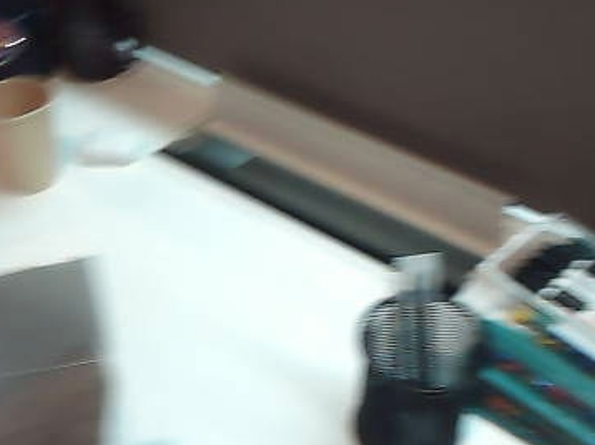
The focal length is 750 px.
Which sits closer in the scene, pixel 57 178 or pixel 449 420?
pixel 449 420

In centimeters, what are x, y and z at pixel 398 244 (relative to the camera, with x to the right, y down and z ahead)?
(9.7, 2.2, 72.8)

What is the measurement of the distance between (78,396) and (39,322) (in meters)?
0.05

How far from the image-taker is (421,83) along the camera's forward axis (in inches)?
28.56

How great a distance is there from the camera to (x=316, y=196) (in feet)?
2.57

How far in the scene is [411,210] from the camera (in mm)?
763

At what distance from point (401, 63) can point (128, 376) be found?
0.38m

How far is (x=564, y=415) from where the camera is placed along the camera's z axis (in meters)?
0.55

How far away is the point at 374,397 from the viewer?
522mm

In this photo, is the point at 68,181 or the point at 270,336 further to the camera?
the point at 68,181

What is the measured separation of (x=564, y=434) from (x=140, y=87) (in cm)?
63.9

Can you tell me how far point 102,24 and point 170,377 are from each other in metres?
0.49

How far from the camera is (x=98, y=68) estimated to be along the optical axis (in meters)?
0.94

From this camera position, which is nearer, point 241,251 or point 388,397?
point 388,397

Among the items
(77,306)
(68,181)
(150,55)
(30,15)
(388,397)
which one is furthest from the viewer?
(150,55)

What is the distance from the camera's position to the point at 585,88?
0.62 meters

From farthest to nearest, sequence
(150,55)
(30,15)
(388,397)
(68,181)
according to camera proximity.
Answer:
(150,55) > (30,15) > (68,181) > (388,397)

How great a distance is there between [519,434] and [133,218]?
0.41 metres

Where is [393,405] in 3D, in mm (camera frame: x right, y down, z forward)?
(65, 124, 511)

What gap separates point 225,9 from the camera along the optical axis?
839mm

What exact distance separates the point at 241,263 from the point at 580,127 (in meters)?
0.33

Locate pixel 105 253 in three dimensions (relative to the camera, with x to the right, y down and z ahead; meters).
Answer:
(-0.175, 0.028, 0.717)

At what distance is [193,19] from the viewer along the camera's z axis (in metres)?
0.88
